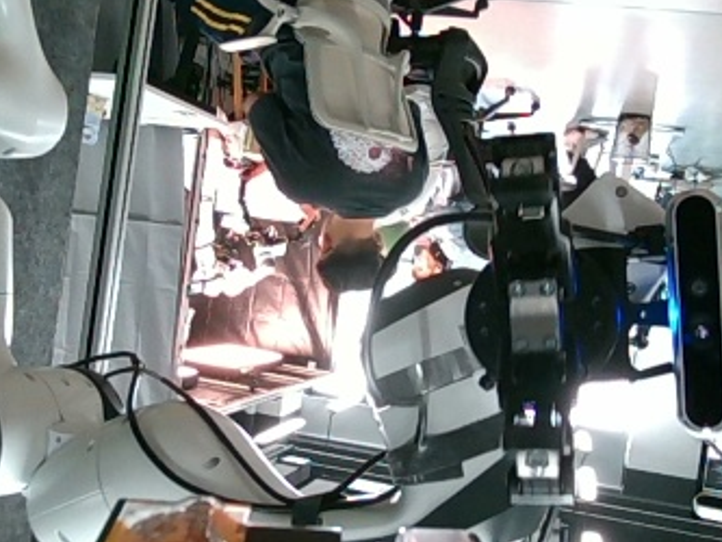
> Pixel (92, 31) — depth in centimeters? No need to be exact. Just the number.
148
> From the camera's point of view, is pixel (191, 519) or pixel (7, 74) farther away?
pixel (7, 74)
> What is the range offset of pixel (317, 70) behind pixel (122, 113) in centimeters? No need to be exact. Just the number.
77
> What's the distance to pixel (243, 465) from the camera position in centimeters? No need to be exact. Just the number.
57
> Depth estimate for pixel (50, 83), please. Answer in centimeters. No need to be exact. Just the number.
83
